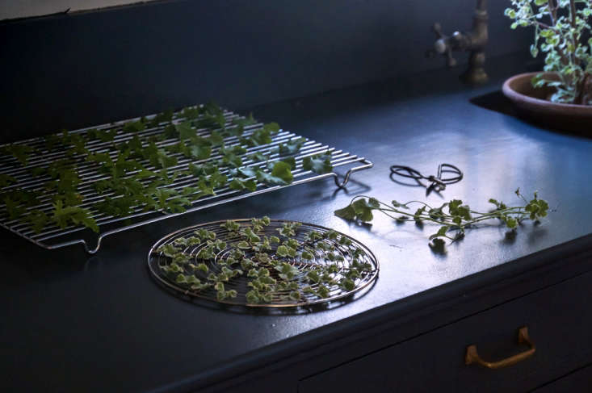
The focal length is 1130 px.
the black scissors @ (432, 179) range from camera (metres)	1.53
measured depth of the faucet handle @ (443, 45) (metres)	1.98
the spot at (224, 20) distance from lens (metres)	1.85
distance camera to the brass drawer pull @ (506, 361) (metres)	1.33
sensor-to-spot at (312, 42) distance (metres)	1.96
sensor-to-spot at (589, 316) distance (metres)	1.43
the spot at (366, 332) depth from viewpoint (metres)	1.22
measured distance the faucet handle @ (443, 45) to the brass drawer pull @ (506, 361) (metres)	0.79
